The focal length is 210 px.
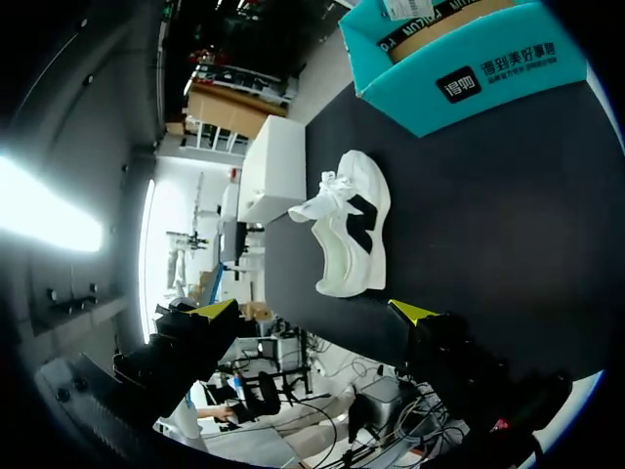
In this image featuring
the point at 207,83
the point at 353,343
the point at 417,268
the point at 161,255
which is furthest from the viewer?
the point at 161,255

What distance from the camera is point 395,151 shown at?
0.359 metres

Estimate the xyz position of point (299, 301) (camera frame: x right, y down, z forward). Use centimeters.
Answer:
(-4.4, 23.0, 63.5)

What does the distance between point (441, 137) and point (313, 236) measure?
42.0cm

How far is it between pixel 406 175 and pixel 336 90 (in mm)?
2153

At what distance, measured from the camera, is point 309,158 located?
0.657 m

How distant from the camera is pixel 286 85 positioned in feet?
9.297

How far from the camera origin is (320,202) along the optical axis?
13.73 inches

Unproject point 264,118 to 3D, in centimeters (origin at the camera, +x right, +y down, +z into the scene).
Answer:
(-81.6, -185.5, 303.5)

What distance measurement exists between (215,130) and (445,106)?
16.297ft

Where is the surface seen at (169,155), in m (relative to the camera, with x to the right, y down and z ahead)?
(-3.510, -1.806, 3.929)

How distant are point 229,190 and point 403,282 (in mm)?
1803

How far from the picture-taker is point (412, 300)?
30.4 cm

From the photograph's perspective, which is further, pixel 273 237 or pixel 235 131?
pixel 235 131

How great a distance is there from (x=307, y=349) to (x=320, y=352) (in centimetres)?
23.0

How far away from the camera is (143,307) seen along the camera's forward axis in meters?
3.186

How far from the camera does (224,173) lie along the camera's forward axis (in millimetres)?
4701

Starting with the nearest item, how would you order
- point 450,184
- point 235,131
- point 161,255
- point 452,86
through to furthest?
point 452,86 → point 450,184 → point 235,131 → point 161,255

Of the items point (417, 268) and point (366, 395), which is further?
point (366, 395)

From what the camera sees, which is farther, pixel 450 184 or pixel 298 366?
pixel 298 366

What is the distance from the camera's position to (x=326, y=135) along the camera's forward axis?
57.9cm

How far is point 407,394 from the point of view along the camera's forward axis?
740 millimetres

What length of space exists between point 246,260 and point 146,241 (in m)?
2.517
